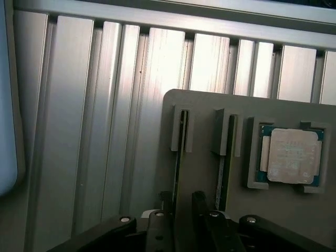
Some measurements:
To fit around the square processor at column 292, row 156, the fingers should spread 4.2 cm.
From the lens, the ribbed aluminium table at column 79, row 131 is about 18.0 cm away.
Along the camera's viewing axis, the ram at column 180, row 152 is 15.8 cm out.
